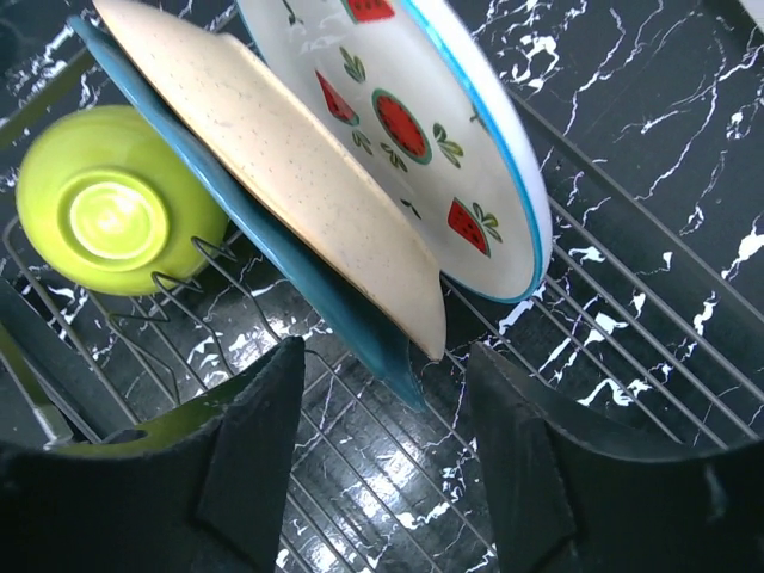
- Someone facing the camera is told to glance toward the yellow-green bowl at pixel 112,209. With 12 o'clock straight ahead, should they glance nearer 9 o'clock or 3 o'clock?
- 3 o'clock
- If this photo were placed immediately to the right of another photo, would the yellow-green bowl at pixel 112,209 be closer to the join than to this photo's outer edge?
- Yes
